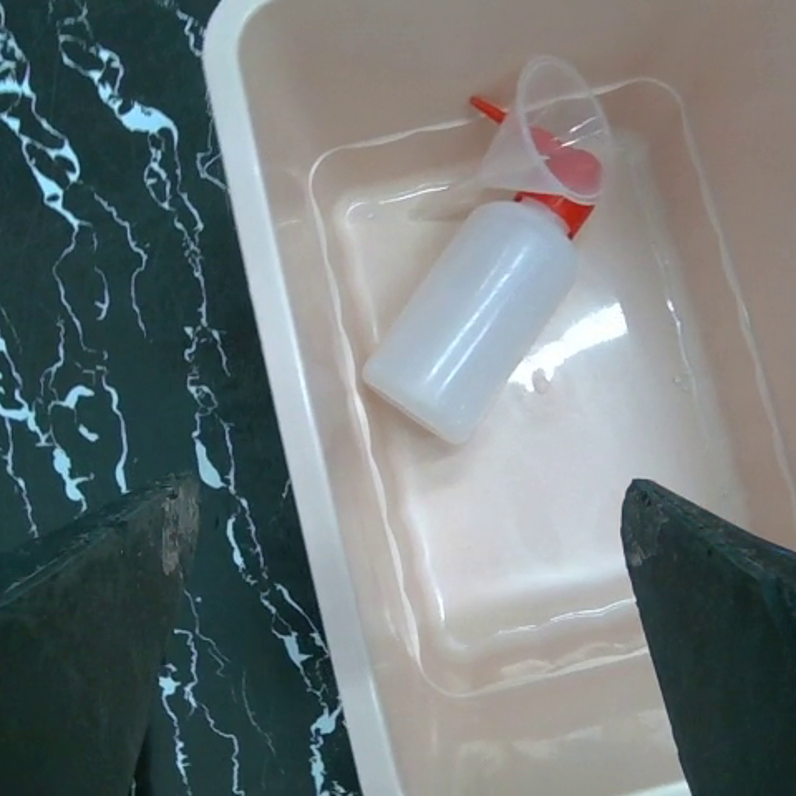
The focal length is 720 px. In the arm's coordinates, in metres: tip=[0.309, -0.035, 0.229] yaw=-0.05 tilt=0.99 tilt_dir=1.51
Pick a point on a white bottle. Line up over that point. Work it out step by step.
White bottle: pixel (496, 286)
Going straight down, the gripper lands at: (409, 489)
Offset right in the image ≈ 0.040 m
Offset up in the image ≈ 0.089 m
Image right, in the arm's axes = (cos(yaw), sin(yaw)) = (cos(-0.05), sin(-0.05)) = (0.999, -0.050)
Image up, in the arm's axes = (-sin(yaw), cos(yaw)) = (0.050, 0.999)
Move = offset right × image right + offset up × image up = 0.040 × (0.999, -0.050) + 0.089 × (0.050, 0.999) = (0.044, 0.087) m
Goal = tip + move = (0.309, -0.035) + (0.044, 0.087) = (0.353, 0.052) m
Distance to move = √(0.044² + 0.087²) = 0.097 m
Already lined up (within 0.02 m)? 0.097 ≥ 0.02, so no
